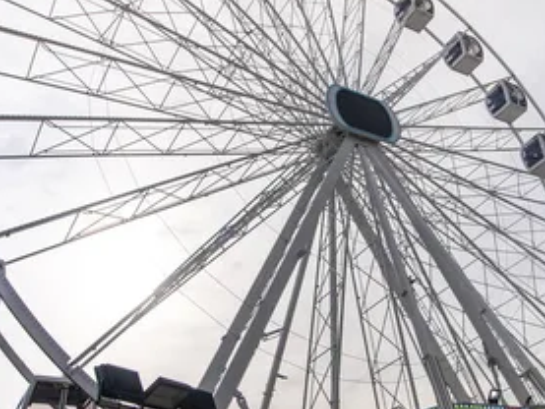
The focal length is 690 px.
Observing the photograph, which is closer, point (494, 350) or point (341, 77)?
point (494, 350)

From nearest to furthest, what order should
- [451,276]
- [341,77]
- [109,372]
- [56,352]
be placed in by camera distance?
1. [109,372]
2. [56,352]
3. [451,276]
4. [341,77]

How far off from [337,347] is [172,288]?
204 inches

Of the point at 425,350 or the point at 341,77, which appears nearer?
the point at 425,350

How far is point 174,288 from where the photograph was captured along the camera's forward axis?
1508 cm

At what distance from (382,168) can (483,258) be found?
4185 mm

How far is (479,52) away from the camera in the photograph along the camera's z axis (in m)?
22.6

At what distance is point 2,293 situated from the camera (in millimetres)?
13236

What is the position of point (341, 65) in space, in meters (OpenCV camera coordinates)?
(2.02, -4.01, 19.74)

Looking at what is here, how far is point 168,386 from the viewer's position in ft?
20.3

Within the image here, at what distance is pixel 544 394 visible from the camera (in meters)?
14.7

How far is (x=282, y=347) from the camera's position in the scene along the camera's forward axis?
1667 cm

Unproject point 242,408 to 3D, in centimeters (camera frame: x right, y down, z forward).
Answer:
(-45, 337, 1178)

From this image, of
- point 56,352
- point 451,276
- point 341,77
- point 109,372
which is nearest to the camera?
point 109,372

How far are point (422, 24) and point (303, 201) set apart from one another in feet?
29.6

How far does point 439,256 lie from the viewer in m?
16.3

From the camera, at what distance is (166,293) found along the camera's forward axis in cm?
1495

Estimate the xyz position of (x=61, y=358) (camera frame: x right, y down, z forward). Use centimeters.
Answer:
(-375, 277, 1313)

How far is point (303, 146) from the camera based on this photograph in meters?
18.0

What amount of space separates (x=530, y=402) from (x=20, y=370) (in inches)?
407

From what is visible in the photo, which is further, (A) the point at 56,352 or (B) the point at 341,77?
(B) the point at 341,77

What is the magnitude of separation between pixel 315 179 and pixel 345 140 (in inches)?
51.0

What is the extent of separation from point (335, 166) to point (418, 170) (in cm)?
341
